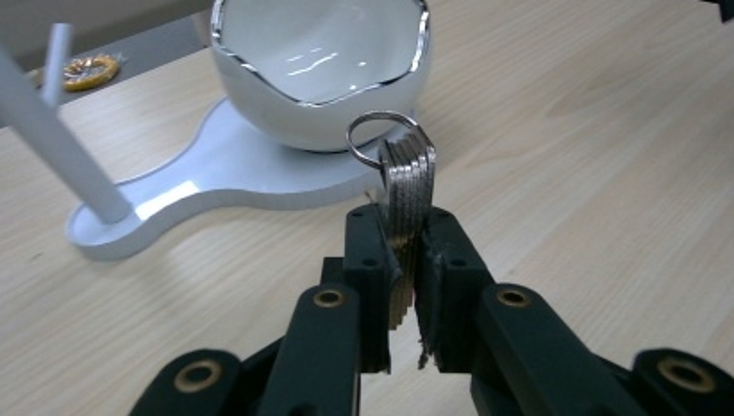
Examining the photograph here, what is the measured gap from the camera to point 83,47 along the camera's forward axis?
1.32m

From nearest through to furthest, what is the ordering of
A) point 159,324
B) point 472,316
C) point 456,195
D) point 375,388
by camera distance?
point 472,316
point 375,388
point 159,324
point 456,195

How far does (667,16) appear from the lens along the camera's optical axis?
383 mm

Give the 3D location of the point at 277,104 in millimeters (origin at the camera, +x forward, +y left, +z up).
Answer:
(206, 47, 55)

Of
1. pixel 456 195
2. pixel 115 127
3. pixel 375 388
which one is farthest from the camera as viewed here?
pixel 115 127

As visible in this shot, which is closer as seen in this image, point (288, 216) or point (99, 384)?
point (99, 384)

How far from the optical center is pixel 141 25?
1393 millimetres

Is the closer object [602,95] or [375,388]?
[375,388]

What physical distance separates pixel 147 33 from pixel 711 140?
260.1cm

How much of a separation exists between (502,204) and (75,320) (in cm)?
24.8

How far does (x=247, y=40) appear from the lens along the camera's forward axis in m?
0.26

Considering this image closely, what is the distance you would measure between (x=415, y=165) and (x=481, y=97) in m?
0.25

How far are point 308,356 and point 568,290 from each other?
6.92 inches

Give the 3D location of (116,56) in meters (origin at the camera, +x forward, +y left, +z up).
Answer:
(1.965, 1.277, 0.776)

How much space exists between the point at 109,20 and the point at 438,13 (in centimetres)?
138.1

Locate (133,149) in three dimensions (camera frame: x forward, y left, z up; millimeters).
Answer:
(316, 192, 48)

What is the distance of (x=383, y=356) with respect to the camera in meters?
0.08

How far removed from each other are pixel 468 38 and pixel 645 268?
0.28 meters

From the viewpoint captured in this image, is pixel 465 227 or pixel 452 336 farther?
pixel 465 227

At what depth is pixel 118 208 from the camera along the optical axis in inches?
9.27

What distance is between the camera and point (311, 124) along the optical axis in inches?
8.38

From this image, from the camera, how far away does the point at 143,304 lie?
0.21 m

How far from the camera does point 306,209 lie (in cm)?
24.7
